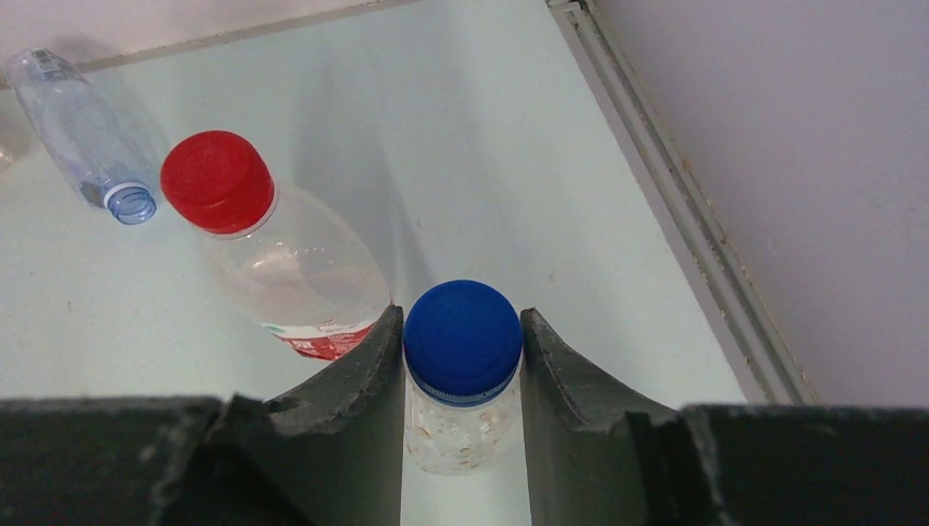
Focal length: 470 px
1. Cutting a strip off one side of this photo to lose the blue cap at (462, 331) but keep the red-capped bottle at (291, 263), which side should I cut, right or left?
right
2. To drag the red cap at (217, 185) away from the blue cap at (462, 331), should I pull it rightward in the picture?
no
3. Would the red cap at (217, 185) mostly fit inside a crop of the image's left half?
yes
